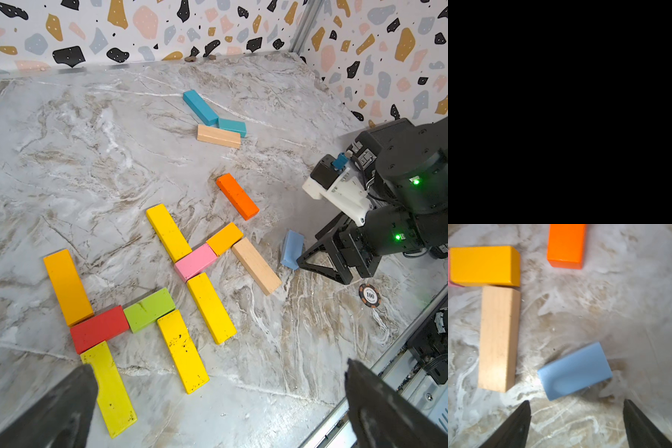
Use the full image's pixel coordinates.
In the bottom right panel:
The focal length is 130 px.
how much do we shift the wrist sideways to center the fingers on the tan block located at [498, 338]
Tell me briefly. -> 73 millimetres to the left, more or less.
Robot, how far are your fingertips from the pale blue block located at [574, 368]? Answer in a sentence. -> Distance is 27 millimetres.
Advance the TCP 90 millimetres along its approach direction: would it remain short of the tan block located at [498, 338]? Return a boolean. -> False
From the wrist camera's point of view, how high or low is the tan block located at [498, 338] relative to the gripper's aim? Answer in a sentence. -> Jog 34 millimetres up.
